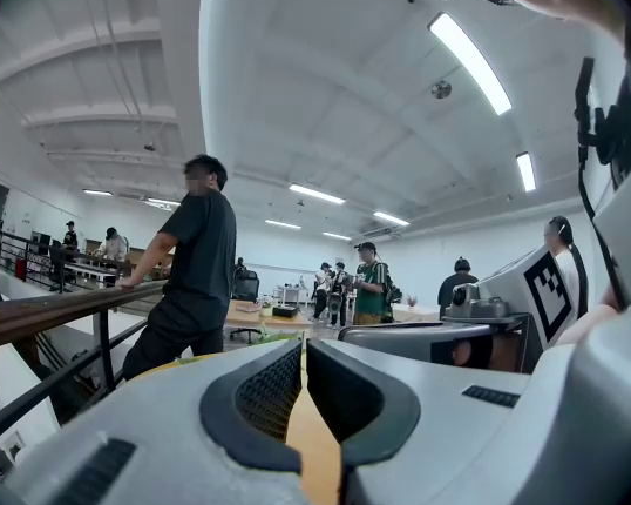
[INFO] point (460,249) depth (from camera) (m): 4.3
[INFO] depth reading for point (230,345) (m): 2.3
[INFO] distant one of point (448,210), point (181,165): point (448,210)
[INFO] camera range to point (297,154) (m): 3.3
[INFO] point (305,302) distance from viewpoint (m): 5.7
